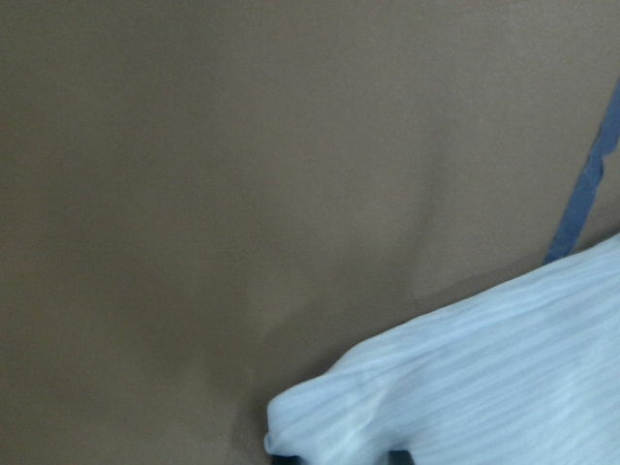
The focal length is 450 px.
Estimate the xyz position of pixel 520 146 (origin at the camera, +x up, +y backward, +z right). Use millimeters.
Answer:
(32, -162, 75)

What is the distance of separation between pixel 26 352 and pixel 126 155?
0.070m

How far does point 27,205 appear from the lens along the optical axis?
0.142m

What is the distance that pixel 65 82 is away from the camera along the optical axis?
0.465 feet

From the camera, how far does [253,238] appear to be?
15.1cm

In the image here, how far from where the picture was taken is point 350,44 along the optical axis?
15.3 centimetres

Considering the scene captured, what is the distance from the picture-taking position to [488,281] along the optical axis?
0.162 meters

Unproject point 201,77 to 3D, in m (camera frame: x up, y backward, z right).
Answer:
(0.052, -0.147, -0.036)

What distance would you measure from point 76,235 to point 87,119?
0.037 metres

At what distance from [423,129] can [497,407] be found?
0.101m

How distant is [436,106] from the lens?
0.157 metres

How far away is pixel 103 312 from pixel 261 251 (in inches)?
2.13

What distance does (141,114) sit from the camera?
0.145 meters

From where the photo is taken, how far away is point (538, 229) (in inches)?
6.45

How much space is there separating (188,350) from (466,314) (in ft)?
0.315

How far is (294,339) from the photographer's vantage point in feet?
0.503

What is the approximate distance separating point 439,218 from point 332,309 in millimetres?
49

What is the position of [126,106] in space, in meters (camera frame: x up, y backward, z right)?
(0.041, -0.144, -0.059)
